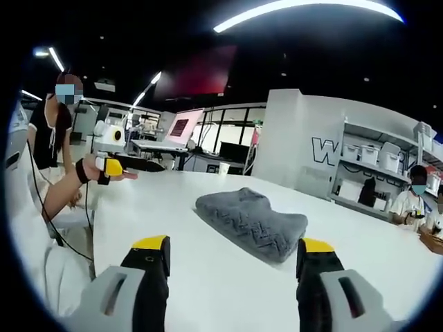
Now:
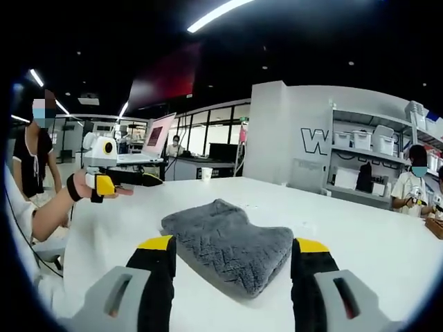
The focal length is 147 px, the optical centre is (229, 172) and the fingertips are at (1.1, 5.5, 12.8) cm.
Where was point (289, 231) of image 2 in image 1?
[305, 217]
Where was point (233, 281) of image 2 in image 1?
[269, 245]
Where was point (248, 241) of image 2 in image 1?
[274, 220]
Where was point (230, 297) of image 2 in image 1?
[262, 260]
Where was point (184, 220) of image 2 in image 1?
[219, 200]
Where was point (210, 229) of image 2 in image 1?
[245, 207]
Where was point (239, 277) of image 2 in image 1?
[274, 242]
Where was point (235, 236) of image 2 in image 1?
[263, 216]
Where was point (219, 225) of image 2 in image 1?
[251, 206]
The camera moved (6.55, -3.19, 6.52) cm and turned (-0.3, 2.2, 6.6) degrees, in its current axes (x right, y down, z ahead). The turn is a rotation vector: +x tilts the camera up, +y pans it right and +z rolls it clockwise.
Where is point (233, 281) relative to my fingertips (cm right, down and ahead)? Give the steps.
Same point in image 1: (269, 245)
Lens distortion: too large to triangulate
Estimated depth ≈ 15.6 cm
Right of the camera ≈ 0.5 cm
Down from the camera ≈ 14.4 cm
Offset = (right, down, depth) - fingertips = (0.5, 14.4, 15.6) - (1.1, 5.5, 12.8) = (-0.6, 8.9, 2.8) cm
Between the fingers? no
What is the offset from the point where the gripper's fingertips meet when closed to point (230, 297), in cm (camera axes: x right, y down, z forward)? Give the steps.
Same point in image 1: (262, 260)
Lens distortion: too large to triangulate
Estimated depth ≈ 15.1 cm
Right of the camera ≈ 0.1 cm
Down from the camera ≈ 17.7 cm
Offset = (right, down, depth) - fingertips = (0.1, 17.7, 15.1) - (1.1, 5.5, 12.8) = (-1.0, 12.2, 2.3) cm
Between the fingers? no
